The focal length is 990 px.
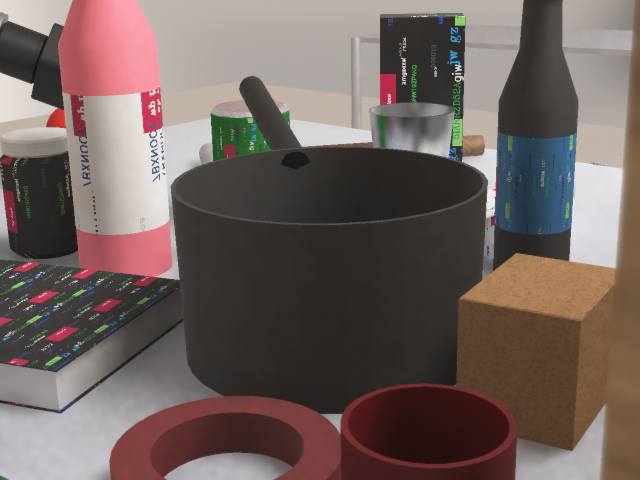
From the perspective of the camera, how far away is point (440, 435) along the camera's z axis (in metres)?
0.436

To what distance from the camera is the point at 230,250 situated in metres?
0.556

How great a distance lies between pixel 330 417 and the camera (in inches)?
22.29

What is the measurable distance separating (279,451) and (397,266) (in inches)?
4.70

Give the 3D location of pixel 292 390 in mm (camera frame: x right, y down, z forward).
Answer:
(-16, 87, 568)

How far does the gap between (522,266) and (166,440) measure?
22.9 centimetres

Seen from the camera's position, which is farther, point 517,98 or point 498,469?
point 517,98

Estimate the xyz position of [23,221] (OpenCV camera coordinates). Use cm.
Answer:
(-25.2, -1.6, 83.7)

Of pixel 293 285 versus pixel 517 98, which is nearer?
pixel 293 285

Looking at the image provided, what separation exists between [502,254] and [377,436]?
0.374 metres

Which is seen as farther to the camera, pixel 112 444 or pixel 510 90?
pixel 510 90

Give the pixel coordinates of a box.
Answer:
(539, 344)

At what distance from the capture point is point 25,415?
1.891 feet

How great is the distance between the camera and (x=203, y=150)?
45.45 inches

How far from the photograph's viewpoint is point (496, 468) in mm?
376

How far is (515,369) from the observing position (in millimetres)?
528

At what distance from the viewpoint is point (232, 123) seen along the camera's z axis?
897 millimetres

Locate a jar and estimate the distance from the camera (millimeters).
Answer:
[38, 193], 829 millimeters

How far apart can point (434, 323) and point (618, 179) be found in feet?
1.884
